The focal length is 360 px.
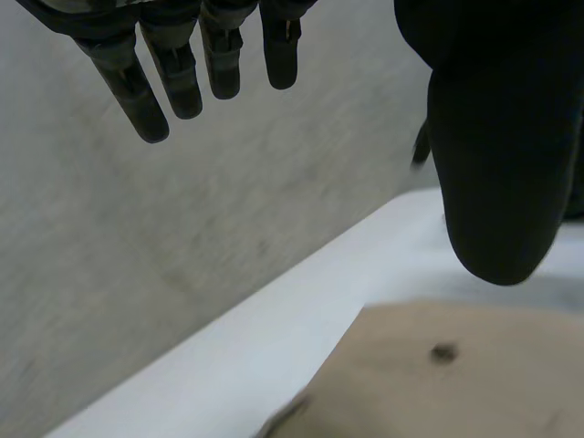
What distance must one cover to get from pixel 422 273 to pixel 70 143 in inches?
22.18

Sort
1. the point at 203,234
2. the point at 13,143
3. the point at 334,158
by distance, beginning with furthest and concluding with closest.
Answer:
the point at 334,158
the point at 203,234
the point at 13,143

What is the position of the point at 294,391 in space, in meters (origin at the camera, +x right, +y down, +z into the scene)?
(0.001, 0.178, 0.375)

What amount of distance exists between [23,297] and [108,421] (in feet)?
0.70

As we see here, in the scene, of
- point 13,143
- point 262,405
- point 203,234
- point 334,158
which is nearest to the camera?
point 262,405

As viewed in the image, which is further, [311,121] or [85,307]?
[311,121]

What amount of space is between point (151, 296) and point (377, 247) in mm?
408

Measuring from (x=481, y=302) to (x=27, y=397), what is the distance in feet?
2.04

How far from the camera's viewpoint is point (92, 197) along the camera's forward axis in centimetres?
56.7

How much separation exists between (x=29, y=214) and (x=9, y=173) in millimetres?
63

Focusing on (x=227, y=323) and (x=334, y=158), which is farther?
(x=334, y=158)

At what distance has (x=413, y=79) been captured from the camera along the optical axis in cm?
102.3

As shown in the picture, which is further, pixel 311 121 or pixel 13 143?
pixel 311 121

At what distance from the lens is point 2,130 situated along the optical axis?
50.7 cm

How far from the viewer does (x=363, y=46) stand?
36.08 inches

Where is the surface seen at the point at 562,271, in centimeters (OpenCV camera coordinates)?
(28.8, 5.3, 37.8)

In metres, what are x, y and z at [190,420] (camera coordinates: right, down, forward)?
(-0.117, 0.226, 0.405)

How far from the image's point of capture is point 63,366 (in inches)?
21.10

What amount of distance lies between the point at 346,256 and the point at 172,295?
1.067 feet

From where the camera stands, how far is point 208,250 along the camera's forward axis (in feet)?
2.19

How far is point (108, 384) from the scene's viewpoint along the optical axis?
56.7 centimetres

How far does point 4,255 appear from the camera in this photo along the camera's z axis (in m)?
0.50

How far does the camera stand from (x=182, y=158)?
0.65 m
